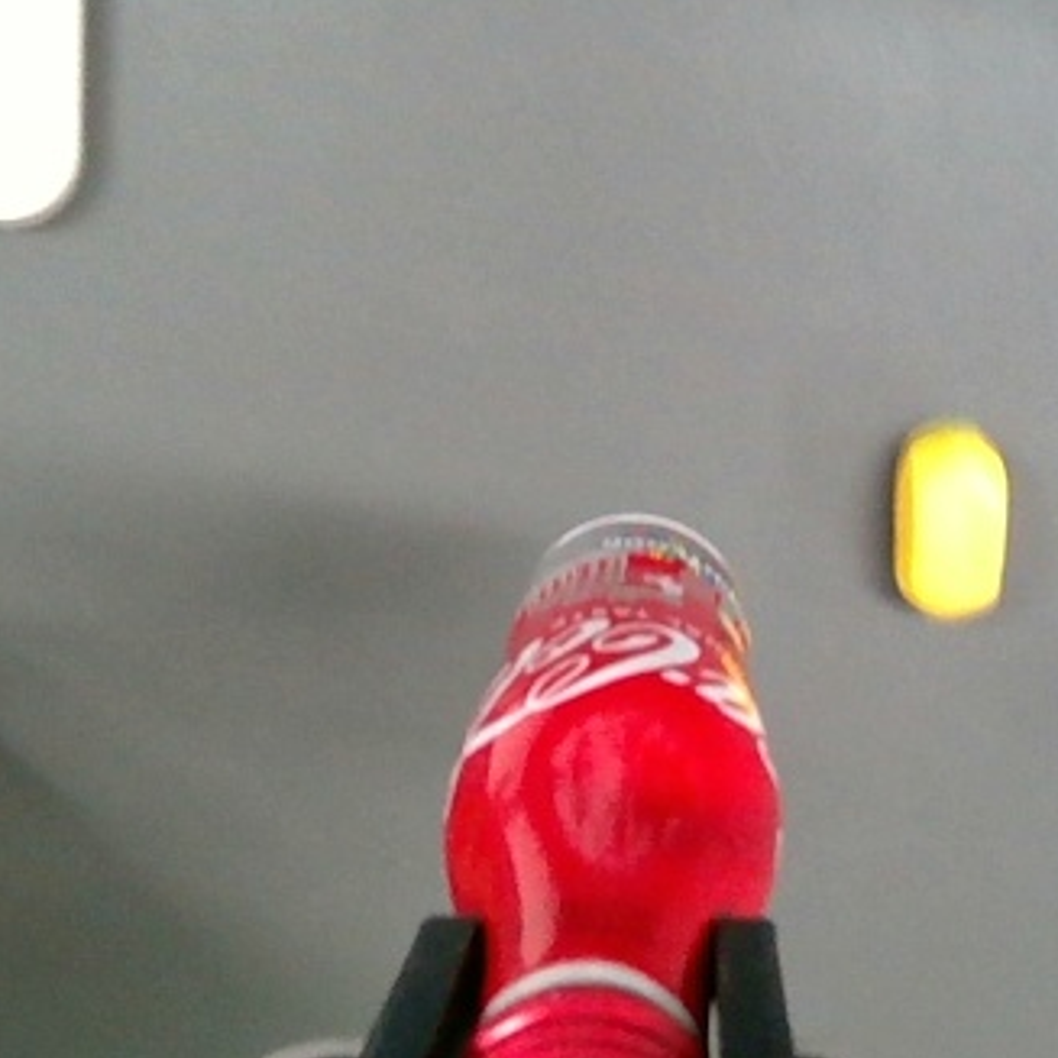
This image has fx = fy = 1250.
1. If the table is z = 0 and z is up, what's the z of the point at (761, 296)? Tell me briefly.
Its height is 0.000 m.
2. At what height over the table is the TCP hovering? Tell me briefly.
The drop is 0.408 m.
